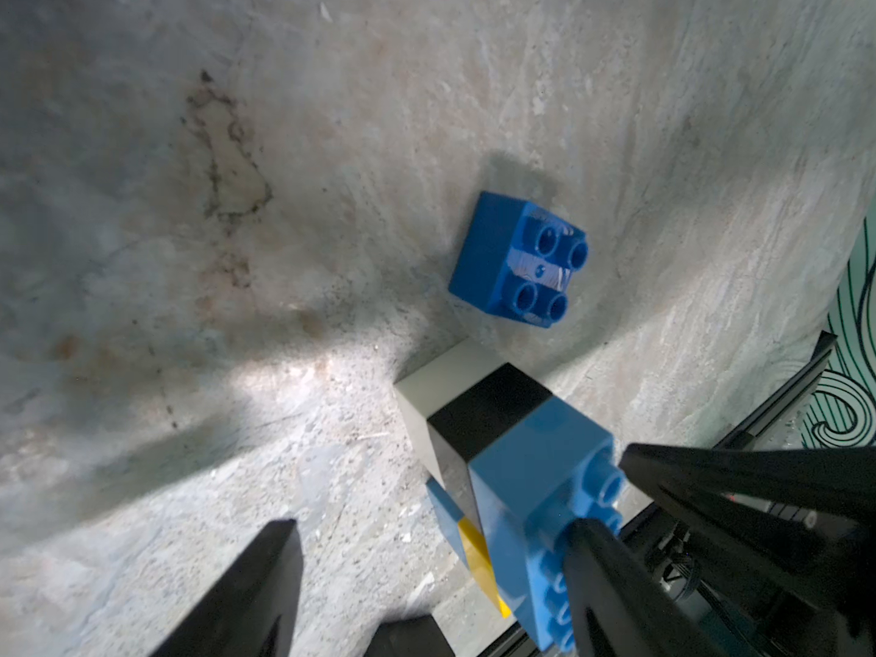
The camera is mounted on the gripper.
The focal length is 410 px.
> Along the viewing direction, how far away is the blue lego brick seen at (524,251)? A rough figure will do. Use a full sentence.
The blue lego brick seen at (524,251) sits 4 in from the camera.
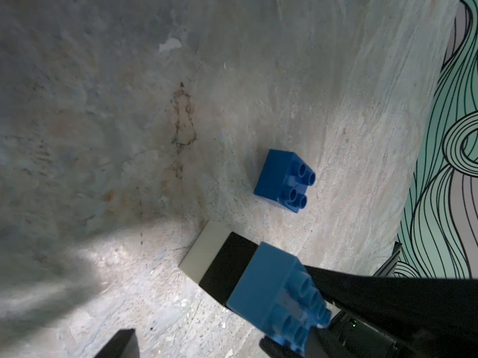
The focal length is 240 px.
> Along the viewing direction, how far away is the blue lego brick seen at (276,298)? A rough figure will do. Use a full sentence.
The blue lego brick seen at (276,298) sits 4 in from the camera.
